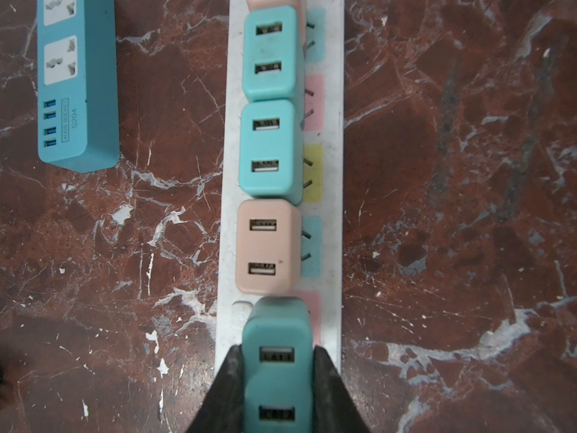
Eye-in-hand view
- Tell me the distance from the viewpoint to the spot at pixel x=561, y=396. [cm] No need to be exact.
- Roughly 15cm
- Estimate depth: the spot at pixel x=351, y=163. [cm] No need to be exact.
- Roughly 18cm
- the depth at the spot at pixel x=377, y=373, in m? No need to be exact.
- Roughly 0.17m
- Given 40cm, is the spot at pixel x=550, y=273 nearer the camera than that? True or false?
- True
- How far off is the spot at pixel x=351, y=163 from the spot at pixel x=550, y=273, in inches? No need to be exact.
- Roughly 5in
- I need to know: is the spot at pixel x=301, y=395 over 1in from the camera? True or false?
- True
